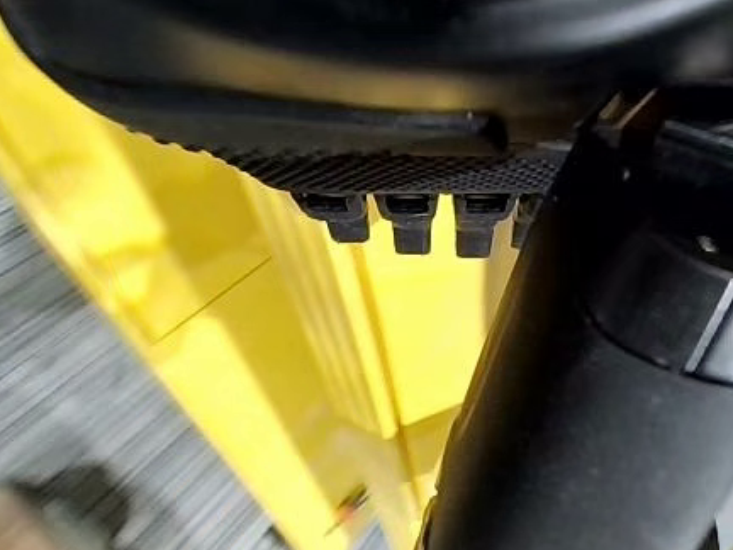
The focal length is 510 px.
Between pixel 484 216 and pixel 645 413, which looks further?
pixel 484 216

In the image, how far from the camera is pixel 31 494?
859 millimetres

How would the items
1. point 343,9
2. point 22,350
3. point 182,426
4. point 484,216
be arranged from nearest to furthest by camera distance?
point 343,9 → point 484,216 → point 22,350 → point 182,426

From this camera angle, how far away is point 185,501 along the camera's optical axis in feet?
3.640

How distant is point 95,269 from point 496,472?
0.606 m

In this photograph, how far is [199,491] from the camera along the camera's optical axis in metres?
1.124

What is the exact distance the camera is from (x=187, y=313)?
0.689 metres

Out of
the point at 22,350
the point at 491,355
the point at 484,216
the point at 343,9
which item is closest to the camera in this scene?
the point at 343,9

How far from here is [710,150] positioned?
4.9 cm

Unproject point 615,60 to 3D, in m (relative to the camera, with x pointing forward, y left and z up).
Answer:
(0.044, -0.023, 0.020)

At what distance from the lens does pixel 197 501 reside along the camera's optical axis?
3.714 feet

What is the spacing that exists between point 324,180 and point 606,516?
0.082 m

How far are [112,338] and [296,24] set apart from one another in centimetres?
89.5

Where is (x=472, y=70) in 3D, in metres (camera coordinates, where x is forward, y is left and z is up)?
(0.049, -0.010, 0.019)

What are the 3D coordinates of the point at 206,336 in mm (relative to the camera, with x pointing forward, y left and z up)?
(723, 204, -82)

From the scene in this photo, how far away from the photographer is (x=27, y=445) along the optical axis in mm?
827

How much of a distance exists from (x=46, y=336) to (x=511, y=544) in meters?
0.852

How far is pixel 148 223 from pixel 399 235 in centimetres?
50.2

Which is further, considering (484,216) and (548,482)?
(484,216)

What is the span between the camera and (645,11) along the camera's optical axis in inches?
1.57

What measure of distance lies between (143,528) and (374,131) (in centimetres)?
118.0

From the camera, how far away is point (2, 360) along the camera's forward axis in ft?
2.504
